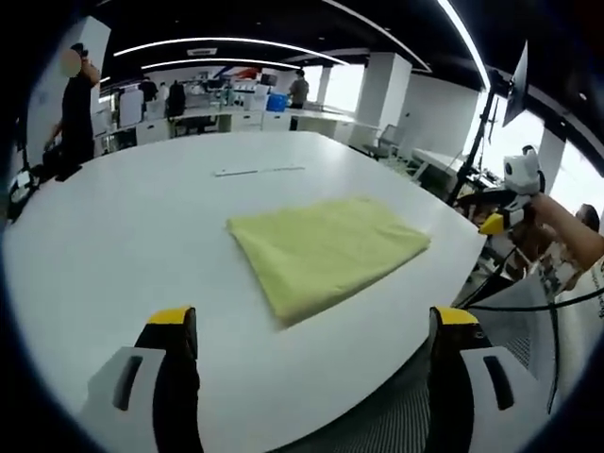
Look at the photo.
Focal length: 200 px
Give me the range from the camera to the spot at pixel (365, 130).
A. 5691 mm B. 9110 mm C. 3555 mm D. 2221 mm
C
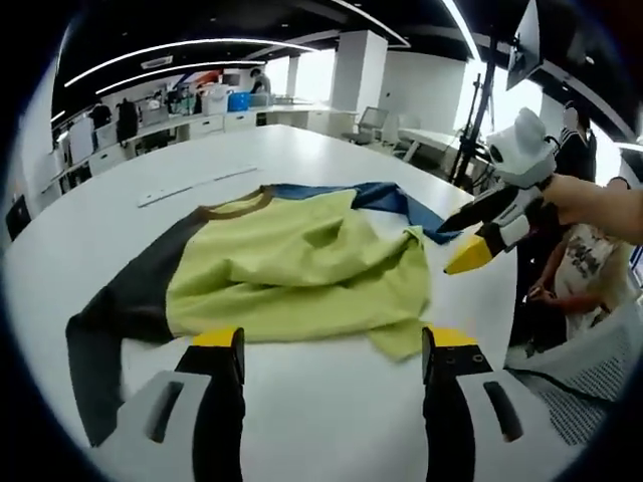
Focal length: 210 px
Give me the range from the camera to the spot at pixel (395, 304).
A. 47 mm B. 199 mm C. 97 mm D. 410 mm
B
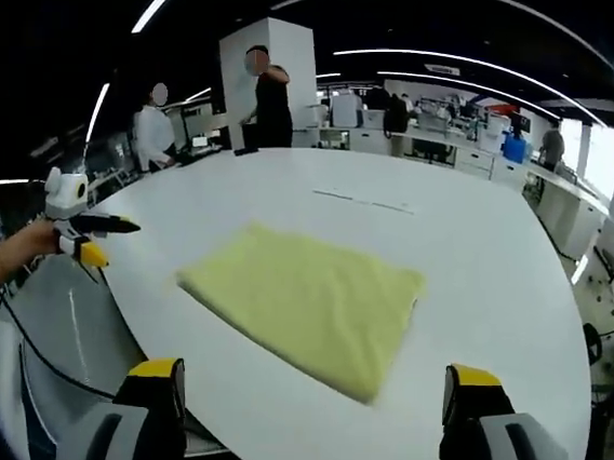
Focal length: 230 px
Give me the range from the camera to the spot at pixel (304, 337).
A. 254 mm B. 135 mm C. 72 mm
A
